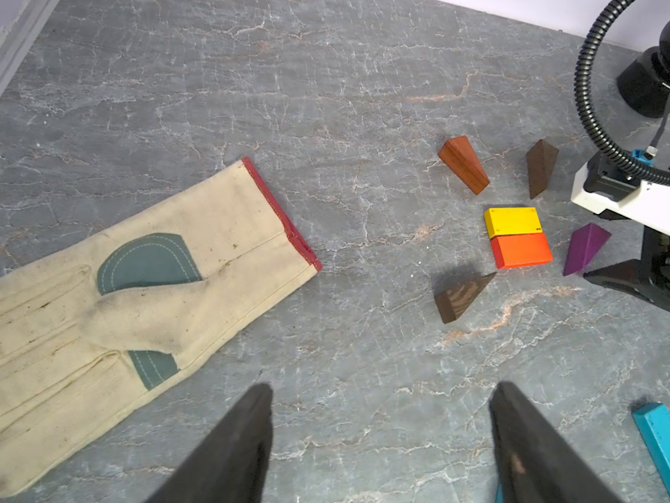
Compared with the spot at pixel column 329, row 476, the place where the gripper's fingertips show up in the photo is higher.
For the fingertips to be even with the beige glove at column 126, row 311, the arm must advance 12.8 cm.
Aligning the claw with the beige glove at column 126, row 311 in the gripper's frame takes 18.5 cm to the left and 8.6 cm down.
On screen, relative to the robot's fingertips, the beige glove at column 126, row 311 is higher.
